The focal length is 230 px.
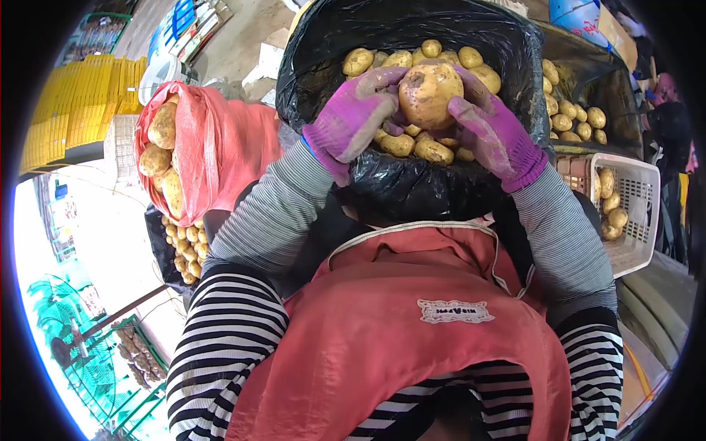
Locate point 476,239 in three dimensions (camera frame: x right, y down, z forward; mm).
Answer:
(179, 23, 316)

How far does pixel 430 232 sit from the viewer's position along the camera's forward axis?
35.9cm

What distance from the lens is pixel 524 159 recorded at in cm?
18.1

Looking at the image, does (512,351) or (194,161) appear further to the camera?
(194,161)

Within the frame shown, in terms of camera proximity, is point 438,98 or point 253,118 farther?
point 253,118

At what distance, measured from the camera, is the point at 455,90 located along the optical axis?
0.176 metres

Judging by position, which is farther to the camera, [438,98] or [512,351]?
[438,98]

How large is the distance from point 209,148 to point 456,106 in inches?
15.19

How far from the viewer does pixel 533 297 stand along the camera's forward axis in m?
0.257

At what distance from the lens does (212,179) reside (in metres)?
0.347

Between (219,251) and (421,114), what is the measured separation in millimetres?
273

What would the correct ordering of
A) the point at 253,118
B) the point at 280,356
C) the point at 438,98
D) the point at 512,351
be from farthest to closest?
the point at 253,118, the point at 438,98, the point at 280,356, the point at 512,351

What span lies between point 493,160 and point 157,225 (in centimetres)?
133.7

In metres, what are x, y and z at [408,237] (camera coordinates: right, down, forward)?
(0.077, 0.020, 0.357)

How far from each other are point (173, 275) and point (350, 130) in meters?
1.287

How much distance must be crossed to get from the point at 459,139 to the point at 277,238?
0.829 feet

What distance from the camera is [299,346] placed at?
146mm

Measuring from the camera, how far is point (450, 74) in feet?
0.544

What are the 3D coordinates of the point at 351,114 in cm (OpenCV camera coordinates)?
(-0.8, -10.0, 18.8)

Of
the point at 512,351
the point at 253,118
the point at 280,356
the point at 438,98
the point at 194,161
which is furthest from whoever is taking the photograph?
the point at 253,118

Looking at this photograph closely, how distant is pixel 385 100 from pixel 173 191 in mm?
422

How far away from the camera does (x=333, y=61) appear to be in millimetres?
475

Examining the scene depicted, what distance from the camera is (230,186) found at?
1.395ft
